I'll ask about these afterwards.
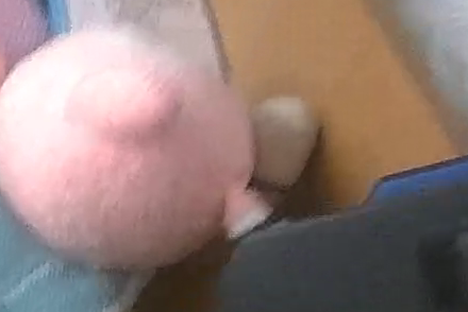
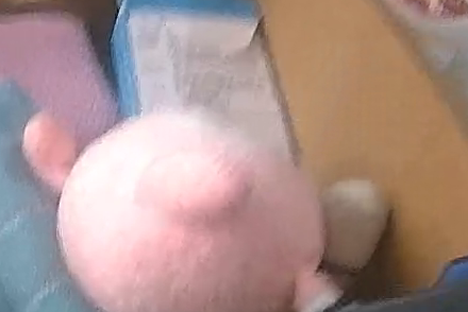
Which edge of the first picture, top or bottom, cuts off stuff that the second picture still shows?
top
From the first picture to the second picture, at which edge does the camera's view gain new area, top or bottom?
top
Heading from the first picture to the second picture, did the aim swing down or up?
up
